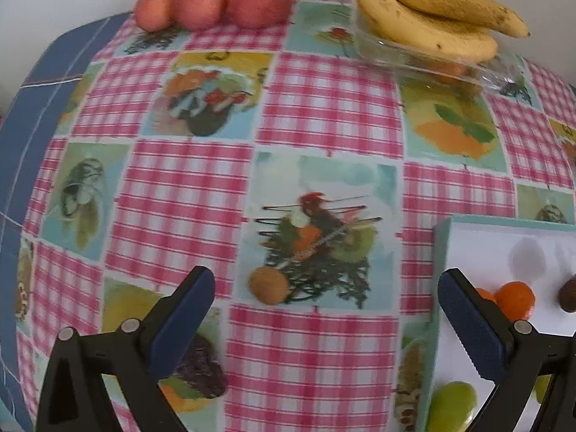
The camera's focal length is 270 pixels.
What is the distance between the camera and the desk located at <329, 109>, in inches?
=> 9.0in
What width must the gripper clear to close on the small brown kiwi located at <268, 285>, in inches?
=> 1.1in
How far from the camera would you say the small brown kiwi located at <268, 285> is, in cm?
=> 15.9cm
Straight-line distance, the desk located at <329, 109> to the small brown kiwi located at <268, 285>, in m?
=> 0.152m
